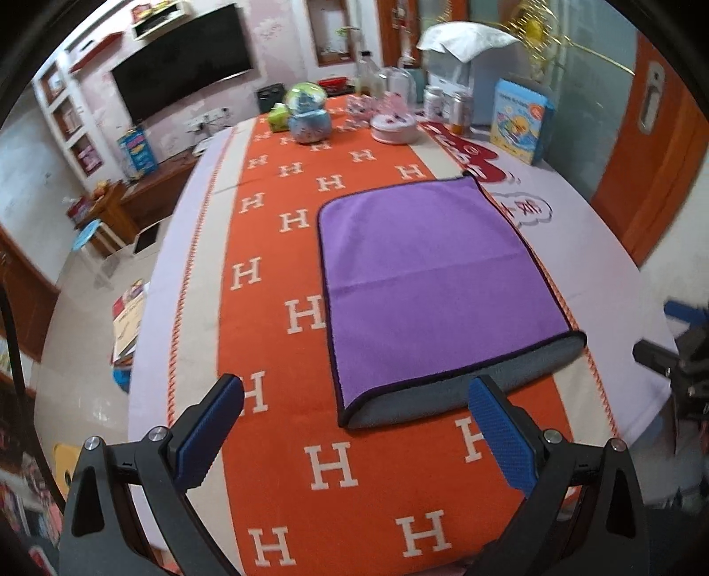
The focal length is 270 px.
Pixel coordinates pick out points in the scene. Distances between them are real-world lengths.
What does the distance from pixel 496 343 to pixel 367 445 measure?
0.173m

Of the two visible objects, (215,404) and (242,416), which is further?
(242,416)

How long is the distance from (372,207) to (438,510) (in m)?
0.403

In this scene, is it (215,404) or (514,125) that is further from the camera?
(514,125)

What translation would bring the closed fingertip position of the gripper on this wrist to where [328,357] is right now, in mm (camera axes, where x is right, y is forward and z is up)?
(-27, 159, -27)

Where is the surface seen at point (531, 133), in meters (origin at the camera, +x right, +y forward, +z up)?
(0.379, 0.407, 0.356)

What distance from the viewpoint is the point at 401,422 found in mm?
243

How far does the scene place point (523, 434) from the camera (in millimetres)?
67

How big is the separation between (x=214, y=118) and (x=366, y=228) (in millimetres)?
2164

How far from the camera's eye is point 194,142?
5.649 feet

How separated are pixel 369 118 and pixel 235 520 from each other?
801mm

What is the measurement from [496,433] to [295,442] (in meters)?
0.215

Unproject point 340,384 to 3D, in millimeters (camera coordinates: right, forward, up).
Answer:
(-12, 266, -85)

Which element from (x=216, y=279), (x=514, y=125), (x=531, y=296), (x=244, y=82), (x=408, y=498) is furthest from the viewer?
(x=244, y=82)

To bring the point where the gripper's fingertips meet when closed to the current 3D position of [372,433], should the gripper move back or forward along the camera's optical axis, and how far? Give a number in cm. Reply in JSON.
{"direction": "forward", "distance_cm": 11.0}

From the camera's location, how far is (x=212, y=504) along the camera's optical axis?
0.204m

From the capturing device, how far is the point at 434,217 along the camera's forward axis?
0.377 m

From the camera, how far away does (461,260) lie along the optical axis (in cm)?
33.2

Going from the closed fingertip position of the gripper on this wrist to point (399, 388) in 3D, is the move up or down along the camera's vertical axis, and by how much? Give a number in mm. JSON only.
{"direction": "down", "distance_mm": 45}

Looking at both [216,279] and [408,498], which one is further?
[216,279]

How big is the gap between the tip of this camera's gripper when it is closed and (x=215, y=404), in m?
0.067

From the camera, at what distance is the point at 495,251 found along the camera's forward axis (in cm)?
33.3

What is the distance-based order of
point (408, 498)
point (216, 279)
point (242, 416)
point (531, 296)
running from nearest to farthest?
point (408, 498)
point (242, 416)
point (531, 296)
point (216, 279)

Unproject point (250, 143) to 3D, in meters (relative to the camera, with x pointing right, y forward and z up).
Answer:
(-0.285, 0.632, 0.435)

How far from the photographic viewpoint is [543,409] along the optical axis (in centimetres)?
22.4

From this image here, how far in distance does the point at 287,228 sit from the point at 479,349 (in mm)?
321

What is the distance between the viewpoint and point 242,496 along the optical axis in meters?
0.211
